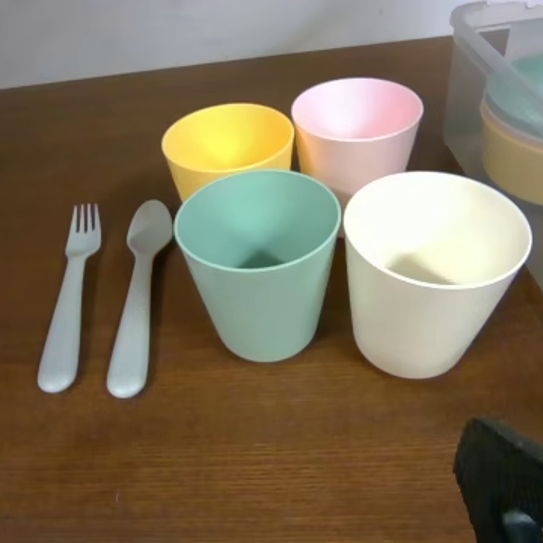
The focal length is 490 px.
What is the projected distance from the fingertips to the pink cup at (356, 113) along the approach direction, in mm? 263 mm
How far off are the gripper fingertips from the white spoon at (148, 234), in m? 0.270 m
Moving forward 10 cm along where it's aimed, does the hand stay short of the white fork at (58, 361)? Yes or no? yes
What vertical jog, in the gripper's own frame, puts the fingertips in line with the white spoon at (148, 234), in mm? down: 58 mm
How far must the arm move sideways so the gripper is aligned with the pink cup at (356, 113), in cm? right: 8.3 cm
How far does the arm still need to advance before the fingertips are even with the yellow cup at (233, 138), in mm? 255 mm
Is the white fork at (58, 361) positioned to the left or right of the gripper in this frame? left
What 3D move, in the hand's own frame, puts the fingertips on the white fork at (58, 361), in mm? left: 99 mm, then down: 99 mm, then forward: 162 mm
